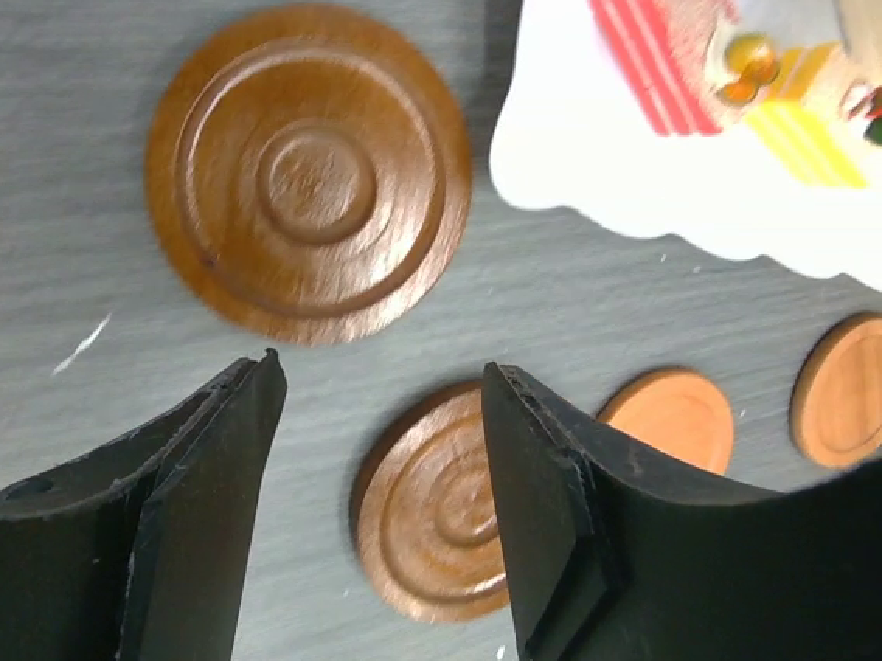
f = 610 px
<question>How much distance separates the camera from the light orange-brown coaster at (x=842, y=390)? Roughly is fine. Don't use digits.</question>
<answer>Thirty-three centimetres.</answer>
<question>How much distance separates the camera from the brown coaster at (x=309, y=151)? Roughly is fine. Don't use digits.</question>
<answer>Twenty centimetres.</answer>
<question>How far off is the light orange-brown coaster at (x=842, y=390) from the brown coaster at (x=309, y=151)? Roughly is fine. Don't use digits.</question>
<answer>Thirty-two centimetres.</answer>
<question>need width of the brown coaster at (x=309, y=151)
Roughly is fine. Don't use digits.</question>
<answer>Eleven centimetres.</answer>
